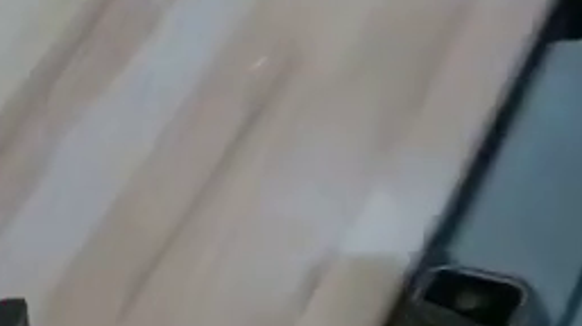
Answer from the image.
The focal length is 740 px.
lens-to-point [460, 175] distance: 0.35 metres
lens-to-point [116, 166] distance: 0.22 metres
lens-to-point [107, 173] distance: 0.22 metres
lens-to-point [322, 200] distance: 0.29 metres
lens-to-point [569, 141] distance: 2.29 metres
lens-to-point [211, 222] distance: 0.25 metres
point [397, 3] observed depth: 0.32 metres
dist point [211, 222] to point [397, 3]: 0.13 metres
